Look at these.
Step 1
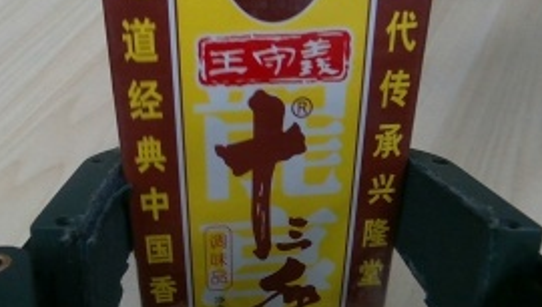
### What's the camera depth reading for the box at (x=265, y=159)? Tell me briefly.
The camera is 8.3 cm from the box at (x=265, y=159).

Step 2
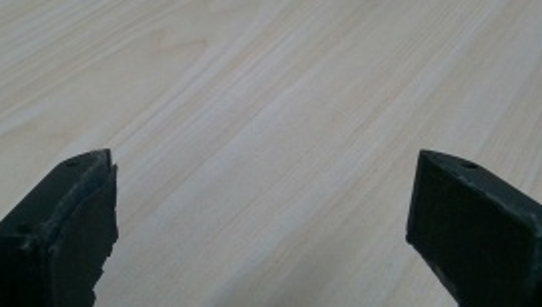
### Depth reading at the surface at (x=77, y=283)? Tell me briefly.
Depth: 7.5 cm.

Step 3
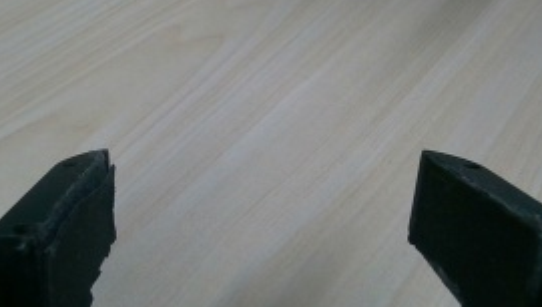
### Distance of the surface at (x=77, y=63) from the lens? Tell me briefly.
It's about 19.9 cm away.

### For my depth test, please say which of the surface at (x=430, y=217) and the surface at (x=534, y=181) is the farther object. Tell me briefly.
It's the surface at (x=534, y=181).

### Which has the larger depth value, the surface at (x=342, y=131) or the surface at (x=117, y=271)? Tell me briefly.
The surface at (x=342, y=131) lies farther out.

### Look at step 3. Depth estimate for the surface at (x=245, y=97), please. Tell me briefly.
I'd estimate 19.9 cm.

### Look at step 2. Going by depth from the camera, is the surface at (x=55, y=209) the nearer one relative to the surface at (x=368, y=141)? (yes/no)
yes

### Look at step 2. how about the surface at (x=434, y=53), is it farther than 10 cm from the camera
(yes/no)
yes

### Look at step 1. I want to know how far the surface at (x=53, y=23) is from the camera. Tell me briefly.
Close to 23.4 cm.

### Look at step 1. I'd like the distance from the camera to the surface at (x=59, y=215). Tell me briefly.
I'd say 6.4 cm.

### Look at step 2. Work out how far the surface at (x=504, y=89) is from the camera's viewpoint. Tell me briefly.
It's roughly 21.9 cm from the lens.

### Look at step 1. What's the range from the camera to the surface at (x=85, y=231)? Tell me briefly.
It's about 6.2 cm away.

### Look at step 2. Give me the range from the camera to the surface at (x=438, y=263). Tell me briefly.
Close to 9.7 cm.

